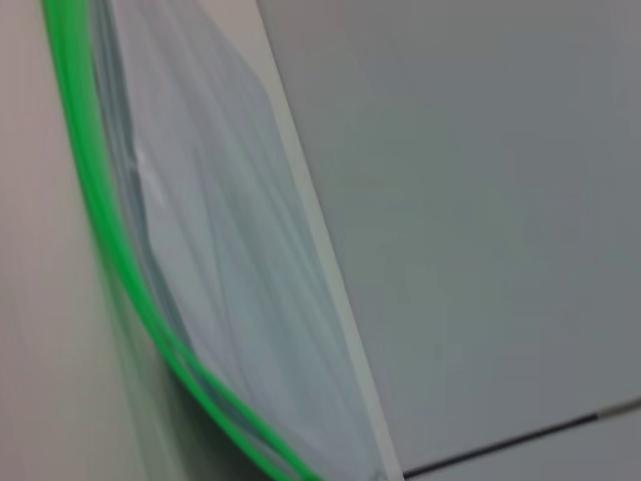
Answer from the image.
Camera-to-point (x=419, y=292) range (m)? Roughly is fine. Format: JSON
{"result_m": 0.43}
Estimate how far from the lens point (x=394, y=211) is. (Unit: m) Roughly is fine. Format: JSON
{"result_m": 0.44}
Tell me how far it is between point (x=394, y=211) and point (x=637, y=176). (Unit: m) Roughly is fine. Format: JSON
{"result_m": 0.14}
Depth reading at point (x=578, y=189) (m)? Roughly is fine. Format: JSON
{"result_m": 0.41}
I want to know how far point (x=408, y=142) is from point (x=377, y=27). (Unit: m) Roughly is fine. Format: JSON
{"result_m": 0.08}
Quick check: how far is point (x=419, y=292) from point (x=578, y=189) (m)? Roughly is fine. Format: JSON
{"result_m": 0.11}
